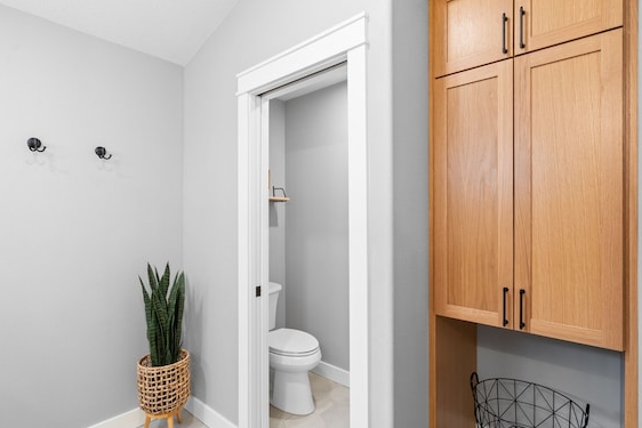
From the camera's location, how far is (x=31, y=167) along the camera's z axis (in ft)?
5.79

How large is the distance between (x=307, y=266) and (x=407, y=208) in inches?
67.6

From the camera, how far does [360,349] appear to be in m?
1.38

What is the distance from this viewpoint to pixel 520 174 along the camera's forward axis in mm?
1317

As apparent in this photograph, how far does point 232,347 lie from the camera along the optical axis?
1989mm

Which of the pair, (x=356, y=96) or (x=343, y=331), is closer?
(x=356, y=96)

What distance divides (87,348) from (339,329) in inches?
66.3

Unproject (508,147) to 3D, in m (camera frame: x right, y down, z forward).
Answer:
(0.71, -0.25, 1.34)

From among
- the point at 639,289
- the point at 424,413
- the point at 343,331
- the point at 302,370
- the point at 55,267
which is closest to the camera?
the point at 639,289

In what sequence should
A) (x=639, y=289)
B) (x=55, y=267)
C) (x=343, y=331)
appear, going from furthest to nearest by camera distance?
(x=343, y=331) > (x=55, y=267) > (x=639, y=289)

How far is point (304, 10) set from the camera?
161 cm

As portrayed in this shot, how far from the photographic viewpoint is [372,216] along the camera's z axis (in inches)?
53.7

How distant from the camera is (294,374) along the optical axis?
7.59ft

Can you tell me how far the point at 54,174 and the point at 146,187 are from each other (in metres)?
0.48

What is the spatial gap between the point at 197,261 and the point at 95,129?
0.98 metres

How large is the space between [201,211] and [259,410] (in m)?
1.22

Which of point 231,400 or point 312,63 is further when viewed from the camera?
point 231,400

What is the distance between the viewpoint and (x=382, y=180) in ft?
4.38

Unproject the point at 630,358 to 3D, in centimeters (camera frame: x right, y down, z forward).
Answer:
(96, 45, 110)

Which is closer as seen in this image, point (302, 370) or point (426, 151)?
point (426, 151)

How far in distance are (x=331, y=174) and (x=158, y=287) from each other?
59.2 inches

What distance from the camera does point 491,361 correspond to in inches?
73.2

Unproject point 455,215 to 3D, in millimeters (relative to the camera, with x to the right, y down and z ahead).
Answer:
(562, 5, 1474)
